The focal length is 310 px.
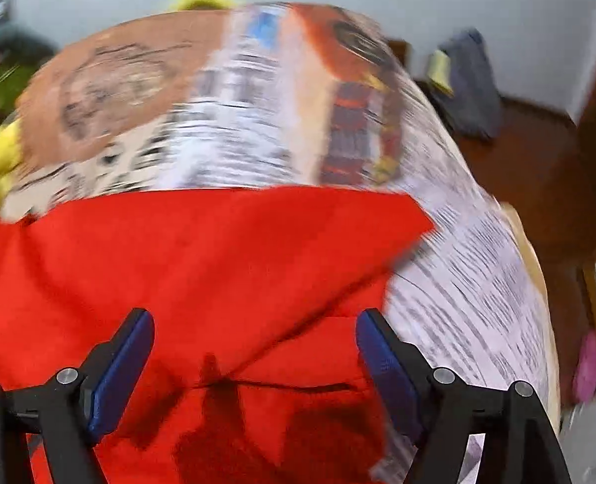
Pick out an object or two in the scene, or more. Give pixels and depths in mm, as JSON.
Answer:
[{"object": "bed", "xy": [461, 279], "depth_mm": 210}]

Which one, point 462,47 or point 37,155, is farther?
point 462,47

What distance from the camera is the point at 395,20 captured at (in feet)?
3.28

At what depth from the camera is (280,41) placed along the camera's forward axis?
1.324 ft

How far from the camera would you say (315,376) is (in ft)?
0.53

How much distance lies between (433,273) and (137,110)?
442 mm

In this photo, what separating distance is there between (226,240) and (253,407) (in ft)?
0.34

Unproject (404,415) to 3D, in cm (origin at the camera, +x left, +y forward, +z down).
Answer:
(-3.1, 7.1, 4.7)

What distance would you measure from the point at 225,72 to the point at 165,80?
0.499 feet

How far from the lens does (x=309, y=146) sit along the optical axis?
337 millimetres

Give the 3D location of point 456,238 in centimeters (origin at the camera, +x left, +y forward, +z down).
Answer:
(-13.8, 23.9, -0.2)

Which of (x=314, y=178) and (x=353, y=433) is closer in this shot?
(x=353, y=433)

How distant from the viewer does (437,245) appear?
9.04 inches

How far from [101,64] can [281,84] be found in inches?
13.84

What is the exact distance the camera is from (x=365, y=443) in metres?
0.14

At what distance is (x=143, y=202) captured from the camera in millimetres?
206

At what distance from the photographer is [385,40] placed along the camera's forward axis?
58.5 centimetres

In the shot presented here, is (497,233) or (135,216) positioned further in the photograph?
(497,233)
